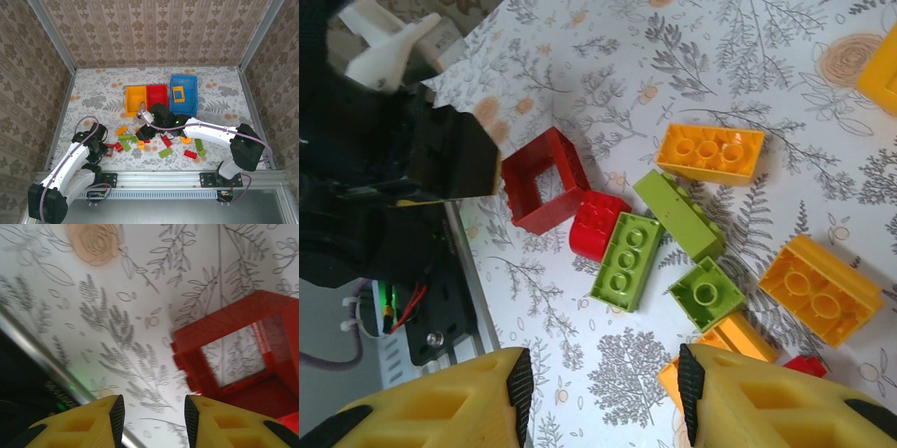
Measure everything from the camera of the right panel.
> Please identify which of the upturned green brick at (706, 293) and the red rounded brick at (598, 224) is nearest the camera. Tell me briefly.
I'd say the upturned green brick.
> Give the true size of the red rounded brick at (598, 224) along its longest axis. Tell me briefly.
That's around 4.8 centimetres.
